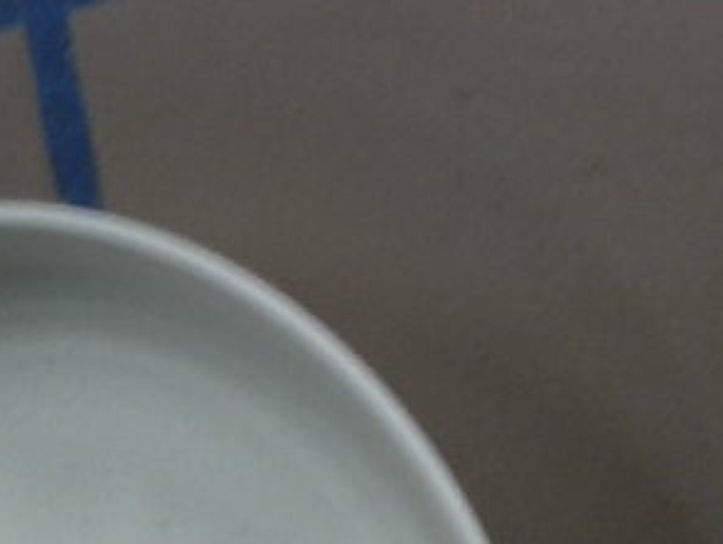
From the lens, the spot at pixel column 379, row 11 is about 8 inches away.
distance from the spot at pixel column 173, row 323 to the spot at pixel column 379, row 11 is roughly 3 inches
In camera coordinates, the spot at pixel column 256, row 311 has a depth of 8 inches.
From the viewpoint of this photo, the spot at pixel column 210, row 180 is 9 inches away.
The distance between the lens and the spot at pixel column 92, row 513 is 9 inches.
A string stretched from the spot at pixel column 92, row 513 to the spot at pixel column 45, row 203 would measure 2 inches.
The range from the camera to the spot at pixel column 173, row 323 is 8 inches.
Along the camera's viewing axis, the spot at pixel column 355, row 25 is 8 inches out.
